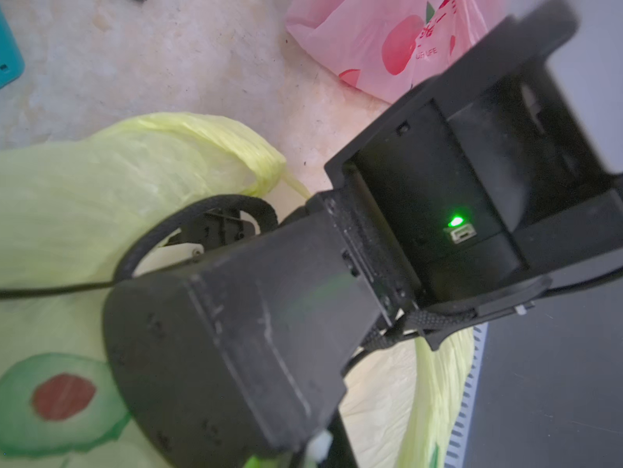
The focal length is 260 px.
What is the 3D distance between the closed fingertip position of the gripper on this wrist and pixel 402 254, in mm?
63

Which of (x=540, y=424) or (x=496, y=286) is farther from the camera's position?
(x=540, y=424)

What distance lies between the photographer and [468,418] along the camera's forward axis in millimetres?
309

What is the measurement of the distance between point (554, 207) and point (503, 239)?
0.048 feet

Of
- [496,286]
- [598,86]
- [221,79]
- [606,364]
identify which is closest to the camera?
[598,86]

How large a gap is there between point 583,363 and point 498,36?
52.0 centimetres

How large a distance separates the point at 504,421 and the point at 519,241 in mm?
371

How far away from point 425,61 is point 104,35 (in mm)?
350

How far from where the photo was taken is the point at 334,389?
60 mm

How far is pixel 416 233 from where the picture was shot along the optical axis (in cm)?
10.1

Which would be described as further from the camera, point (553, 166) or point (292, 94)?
point (292, 94)

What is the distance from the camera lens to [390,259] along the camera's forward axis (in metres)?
0.108

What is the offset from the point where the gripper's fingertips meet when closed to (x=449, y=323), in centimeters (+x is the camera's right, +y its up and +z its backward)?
(5.9, 1.9, -1.6)

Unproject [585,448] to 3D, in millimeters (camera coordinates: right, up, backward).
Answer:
(376, -276, -351)

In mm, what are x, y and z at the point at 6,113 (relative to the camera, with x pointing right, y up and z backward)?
(-276, 102, -237)

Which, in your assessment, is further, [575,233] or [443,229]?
[443,229]

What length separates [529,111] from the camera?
0.074 meters

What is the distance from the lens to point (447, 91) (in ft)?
0.259

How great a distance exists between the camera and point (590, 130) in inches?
2.57

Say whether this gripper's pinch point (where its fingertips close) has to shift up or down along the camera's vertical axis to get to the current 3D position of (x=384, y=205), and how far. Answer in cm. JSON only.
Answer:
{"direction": "up", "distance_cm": 6.5}

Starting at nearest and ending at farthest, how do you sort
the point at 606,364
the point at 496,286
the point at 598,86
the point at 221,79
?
the point at 598,86, the point at 496,286, the point at 221,79, the point at 606,364

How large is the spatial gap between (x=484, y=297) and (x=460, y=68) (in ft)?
0.231

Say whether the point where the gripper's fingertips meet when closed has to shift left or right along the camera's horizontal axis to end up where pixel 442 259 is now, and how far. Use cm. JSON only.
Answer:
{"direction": "right", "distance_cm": 5.0}

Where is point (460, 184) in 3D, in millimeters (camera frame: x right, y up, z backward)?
(48, 15, -86)

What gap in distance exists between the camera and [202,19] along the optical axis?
12.46 inches

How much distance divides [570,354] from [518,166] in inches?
18.61

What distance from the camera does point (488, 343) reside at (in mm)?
341
